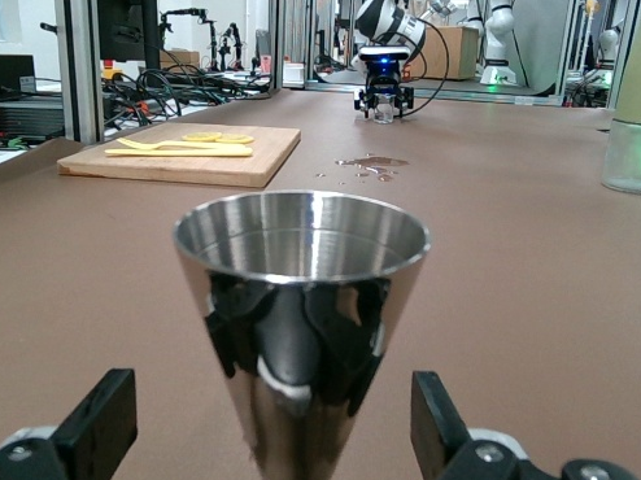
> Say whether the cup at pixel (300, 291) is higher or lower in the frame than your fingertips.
Higher
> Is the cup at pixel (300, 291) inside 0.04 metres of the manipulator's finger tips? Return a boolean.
False
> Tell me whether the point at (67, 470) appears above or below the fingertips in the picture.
Below
